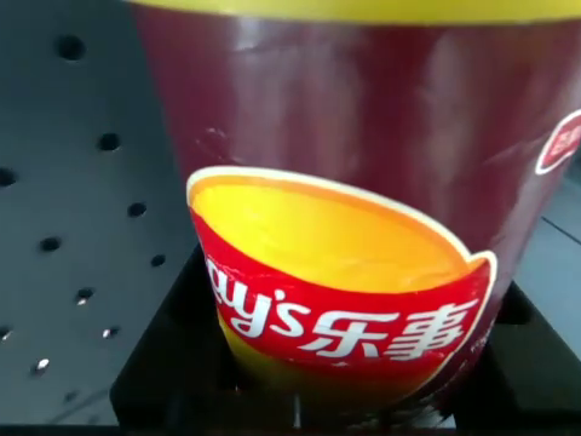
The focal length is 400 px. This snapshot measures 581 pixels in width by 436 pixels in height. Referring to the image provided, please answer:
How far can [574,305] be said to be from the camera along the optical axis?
22.5 centimetres

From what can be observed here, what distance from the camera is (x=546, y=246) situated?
0.26 meters

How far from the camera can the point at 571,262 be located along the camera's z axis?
0.25 m

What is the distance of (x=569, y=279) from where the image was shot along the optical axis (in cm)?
23.8
